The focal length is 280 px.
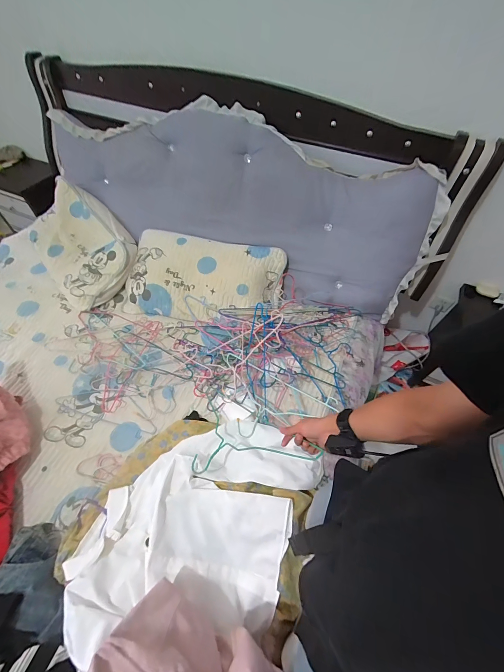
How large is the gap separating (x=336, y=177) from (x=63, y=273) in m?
1.14

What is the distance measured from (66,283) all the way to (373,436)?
1.23m

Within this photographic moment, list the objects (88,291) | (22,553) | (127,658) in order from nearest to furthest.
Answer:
(127,658)
(22,553)
(88,291)

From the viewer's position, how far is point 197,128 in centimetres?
115.0

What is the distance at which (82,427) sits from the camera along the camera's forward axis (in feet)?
2.92

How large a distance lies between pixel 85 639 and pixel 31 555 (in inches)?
9.49

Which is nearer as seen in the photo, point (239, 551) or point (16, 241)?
point (239, 551)

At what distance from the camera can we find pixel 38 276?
48.39 inches

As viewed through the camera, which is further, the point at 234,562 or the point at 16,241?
the point at 16,241

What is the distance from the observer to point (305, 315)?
43.00 inches

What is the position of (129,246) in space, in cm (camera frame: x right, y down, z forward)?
(-52.8, -38.5, 120.0)

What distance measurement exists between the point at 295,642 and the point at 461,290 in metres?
1.34

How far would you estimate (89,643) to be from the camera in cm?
50.7

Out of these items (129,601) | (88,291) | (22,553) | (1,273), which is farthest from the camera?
(1,273)

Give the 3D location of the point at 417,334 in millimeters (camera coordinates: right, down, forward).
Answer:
(854, -9, 1441)

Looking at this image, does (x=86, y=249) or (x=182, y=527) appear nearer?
(x=182, y=527)

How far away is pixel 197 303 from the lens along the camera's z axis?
1.10 metres

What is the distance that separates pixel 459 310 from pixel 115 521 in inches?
57.59

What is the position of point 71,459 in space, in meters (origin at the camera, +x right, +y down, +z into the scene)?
(-0.537, 0.367, 0.832)

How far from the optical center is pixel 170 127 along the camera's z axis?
1.19m

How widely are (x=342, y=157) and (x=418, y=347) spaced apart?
96.3 centimetres

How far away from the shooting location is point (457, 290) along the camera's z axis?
127.6 centimetres

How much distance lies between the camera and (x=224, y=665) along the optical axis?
0.45 metres
